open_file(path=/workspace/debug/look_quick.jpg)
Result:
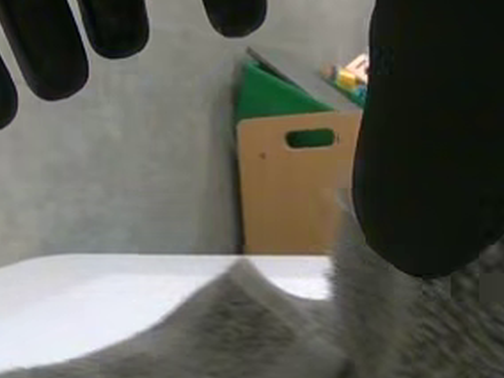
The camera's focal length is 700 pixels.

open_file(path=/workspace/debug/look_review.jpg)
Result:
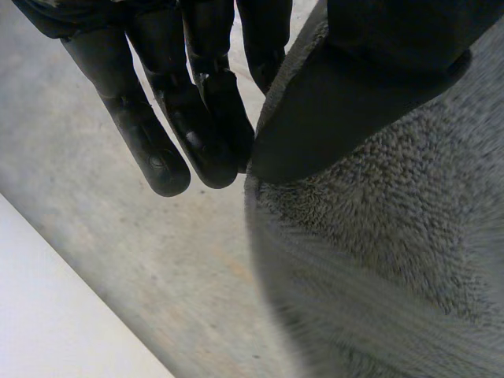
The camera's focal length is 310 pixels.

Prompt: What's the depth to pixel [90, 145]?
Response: ~68.0 centimeters

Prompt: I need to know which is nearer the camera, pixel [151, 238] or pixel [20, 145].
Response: pixel [151, 238]

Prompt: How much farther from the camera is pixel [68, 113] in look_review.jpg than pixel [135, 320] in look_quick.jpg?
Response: 21.0 centimeters

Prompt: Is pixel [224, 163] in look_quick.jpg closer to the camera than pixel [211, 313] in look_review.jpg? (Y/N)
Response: N

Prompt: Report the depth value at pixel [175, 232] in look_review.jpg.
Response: ~61.1 centimeters

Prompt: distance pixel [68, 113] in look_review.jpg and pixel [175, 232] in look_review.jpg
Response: ~38.5 centimeters

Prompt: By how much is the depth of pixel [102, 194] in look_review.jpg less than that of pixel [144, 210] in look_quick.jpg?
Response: 39.3 centimeters

